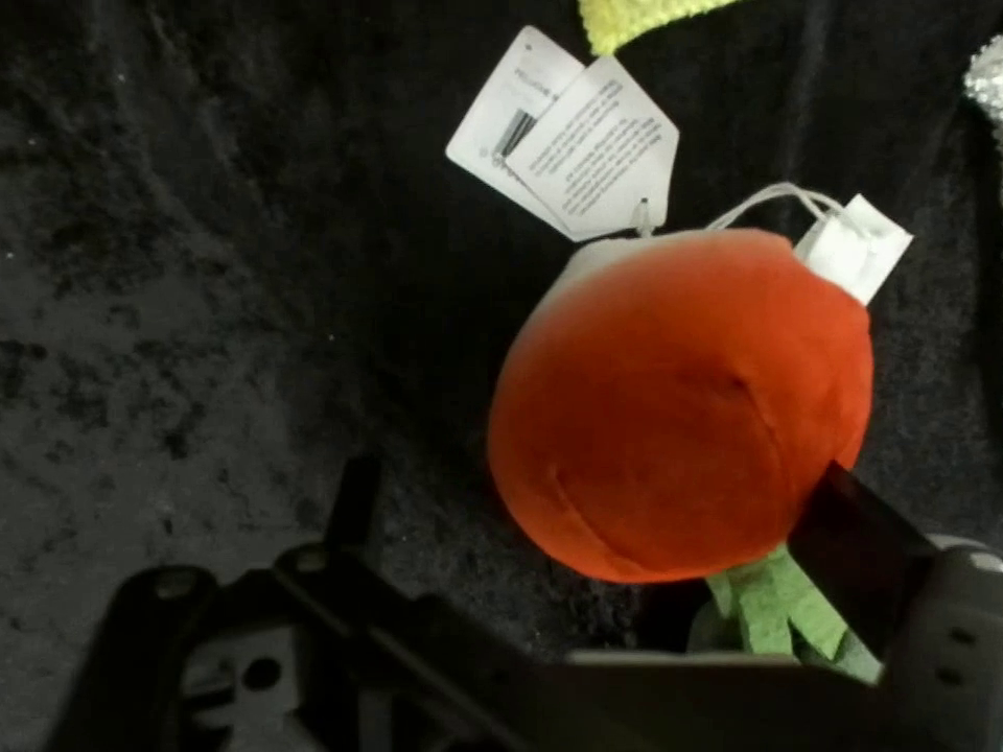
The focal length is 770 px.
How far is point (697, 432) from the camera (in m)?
0.132
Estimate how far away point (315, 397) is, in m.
0.197
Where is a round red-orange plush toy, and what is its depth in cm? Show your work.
Pixel: (680, 400)
Edges: (680, 233), (680, 579)
Span in pixels = 579 − 233 = 346 px
Actual span ≈ 6.5 cm
Distance from the camera = focal length × actual span / span in pixels = 770 × 6.5 / 346 = 14.5 cm
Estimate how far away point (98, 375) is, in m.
0.188
